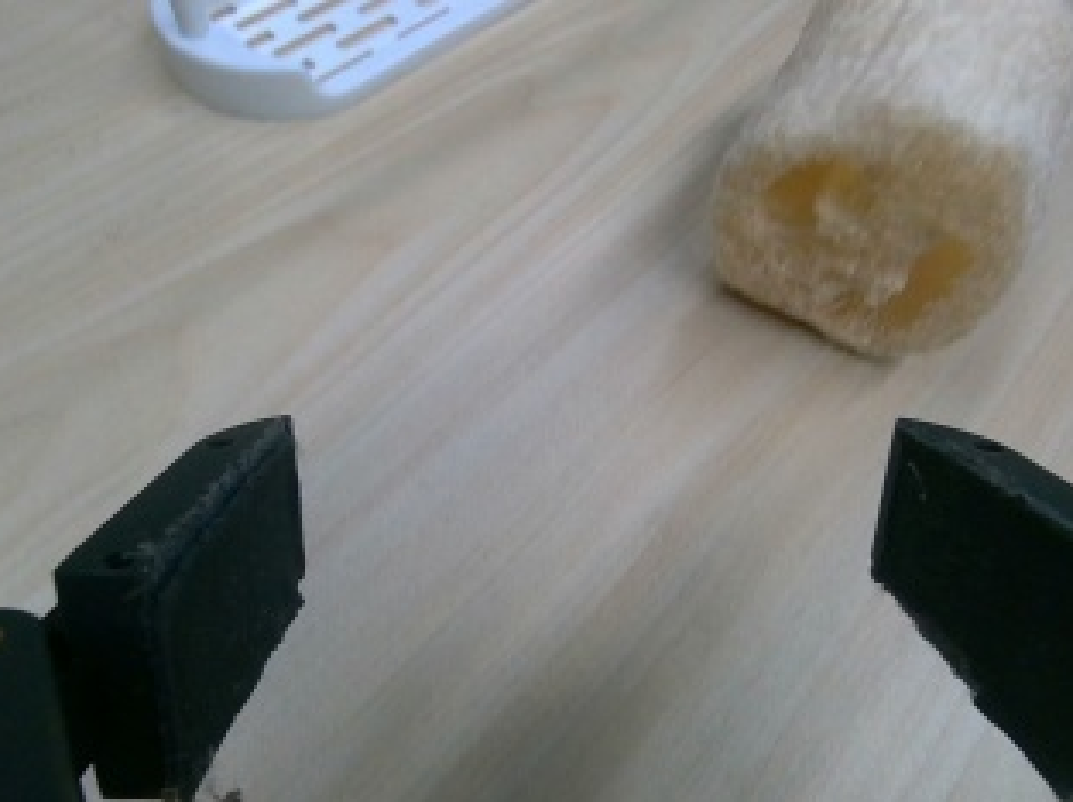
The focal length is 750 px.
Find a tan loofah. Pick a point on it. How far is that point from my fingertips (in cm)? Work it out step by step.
Where the fingertips would meet: pixel (588, 461), depth ≈ 11.4 cm
Tan loofah: pixel (889, 159), depth ≈ 12.8 cm
Ahead = object depth - fingertip depth = 12.8 - 11.4 = 1.4 cm
Right of the fingertips ≈ 5.4 cm
Down from the fingertips ≈ -5.1 cm
Total distance = √(ahead² + right² + down²) = √(1.4² + 5.4² + (-5.1)²) = 7.6 cm
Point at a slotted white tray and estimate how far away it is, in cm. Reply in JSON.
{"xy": [275, 59], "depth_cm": 19.1}
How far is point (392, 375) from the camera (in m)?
0.163
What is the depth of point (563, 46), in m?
0.227
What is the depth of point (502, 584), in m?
0.141
